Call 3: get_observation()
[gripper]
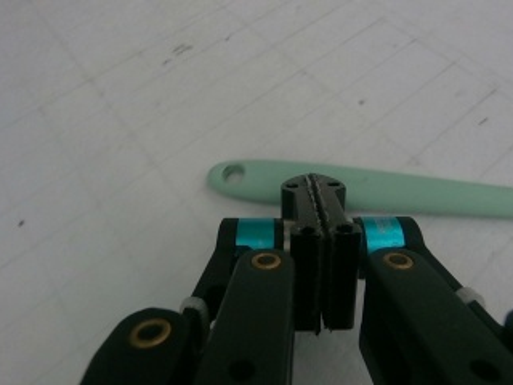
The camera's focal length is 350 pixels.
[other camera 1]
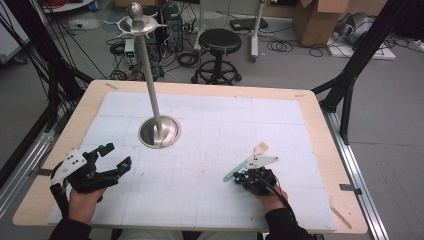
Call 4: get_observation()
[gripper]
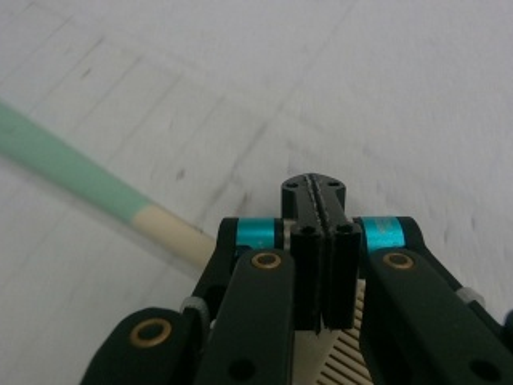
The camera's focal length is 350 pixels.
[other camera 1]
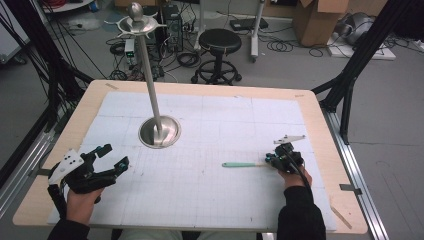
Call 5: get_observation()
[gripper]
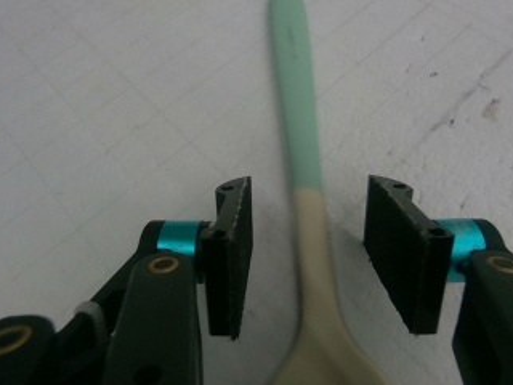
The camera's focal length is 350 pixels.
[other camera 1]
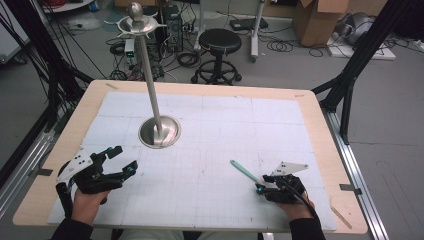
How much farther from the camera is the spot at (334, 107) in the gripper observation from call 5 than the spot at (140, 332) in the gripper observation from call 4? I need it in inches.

2.9 in

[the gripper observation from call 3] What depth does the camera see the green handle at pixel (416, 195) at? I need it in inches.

4.4 in

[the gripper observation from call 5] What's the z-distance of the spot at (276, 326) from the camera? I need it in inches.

4.0 in

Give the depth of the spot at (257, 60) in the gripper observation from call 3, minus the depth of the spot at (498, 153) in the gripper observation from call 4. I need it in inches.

1.3 in

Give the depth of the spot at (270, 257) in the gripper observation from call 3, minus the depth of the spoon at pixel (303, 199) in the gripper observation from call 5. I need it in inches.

-1.7 in

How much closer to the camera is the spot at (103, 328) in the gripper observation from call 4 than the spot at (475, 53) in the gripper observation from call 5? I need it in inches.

1.3 in

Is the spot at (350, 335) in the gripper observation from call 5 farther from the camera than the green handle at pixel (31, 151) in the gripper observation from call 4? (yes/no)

no

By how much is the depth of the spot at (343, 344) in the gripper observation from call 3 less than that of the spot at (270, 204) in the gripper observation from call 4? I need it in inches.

0.9 in

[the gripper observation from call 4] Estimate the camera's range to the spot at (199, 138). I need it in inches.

4.9 in

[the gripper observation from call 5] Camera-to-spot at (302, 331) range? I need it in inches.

3.9 in

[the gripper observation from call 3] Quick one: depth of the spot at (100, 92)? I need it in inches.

5.9 in

